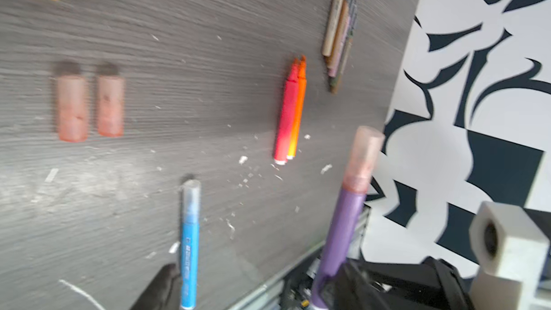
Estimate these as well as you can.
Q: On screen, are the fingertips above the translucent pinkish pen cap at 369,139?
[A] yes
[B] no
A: B
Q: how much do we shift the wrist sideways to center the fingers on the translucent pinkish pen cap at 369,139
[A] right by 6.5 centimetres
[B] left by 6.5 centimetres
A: A
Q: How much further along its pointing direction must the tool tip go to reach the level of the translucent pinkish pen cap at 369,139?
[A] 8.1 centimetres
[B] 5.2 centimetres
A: A
